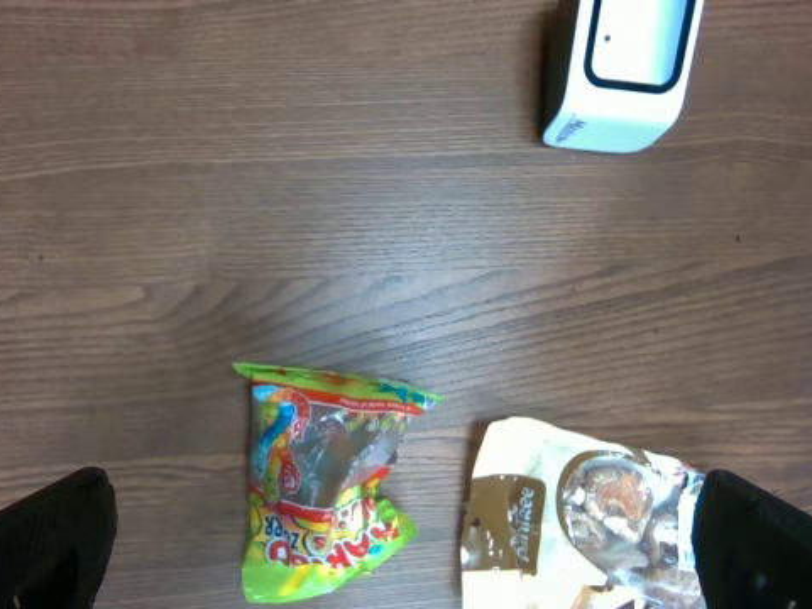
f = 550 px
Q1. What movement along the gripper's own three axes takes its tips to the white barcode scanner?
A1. right 15.4 cm, up 7.1 cm, forward 34.8 cm

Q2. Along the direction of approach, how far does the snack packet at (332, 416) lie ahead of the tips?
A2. about 22.7 cm

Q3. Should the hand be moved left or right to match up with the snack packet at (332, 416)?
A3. left

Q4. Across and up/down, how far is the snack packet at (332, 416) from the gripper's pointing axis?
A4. left 4.3 cm, down 15.6 cm

